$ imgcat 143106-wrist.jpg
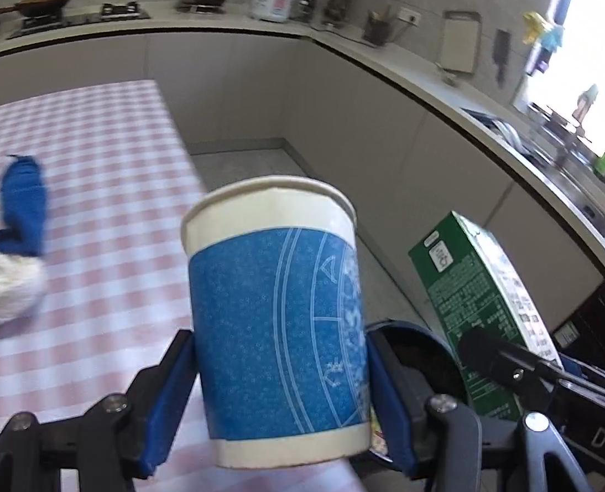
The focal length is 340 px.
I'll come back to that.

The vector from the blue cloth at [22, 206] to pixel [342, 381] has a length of 10.1in.
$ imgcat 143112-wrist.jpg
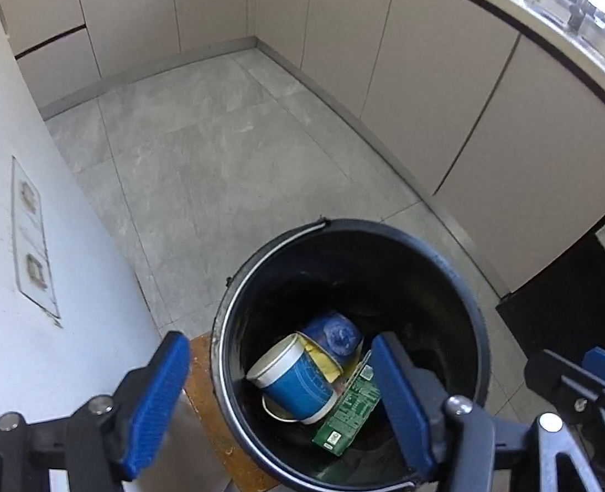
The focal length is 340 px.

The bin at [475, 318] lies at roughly 10.9in from the camera.
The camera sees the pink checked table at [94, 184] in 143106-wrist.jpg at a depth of 11.3in.
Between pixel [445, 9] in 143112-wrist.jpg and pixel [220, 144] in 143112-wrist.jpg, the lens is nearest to pixel [445, 9] in 143112-wrist.jpg.
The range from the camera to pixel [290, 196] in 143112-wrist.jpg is 46.6in.
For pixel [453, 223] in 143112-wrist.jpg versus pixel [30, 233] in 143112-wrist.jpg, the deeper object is pixel [453, 223] in 143112-wrist.jpg.
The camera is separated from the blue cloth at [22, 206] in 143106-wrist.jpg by 7.6in.
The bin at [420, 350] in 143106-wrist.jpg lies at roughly 21.0in from the camera.
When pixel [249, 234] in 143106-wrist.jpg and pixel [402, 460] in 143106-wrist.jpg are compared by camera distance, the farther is pixel [249, 234] in 143106-wrist.jpg.
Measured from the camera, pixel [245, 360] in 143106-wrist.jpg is 3.4in away.
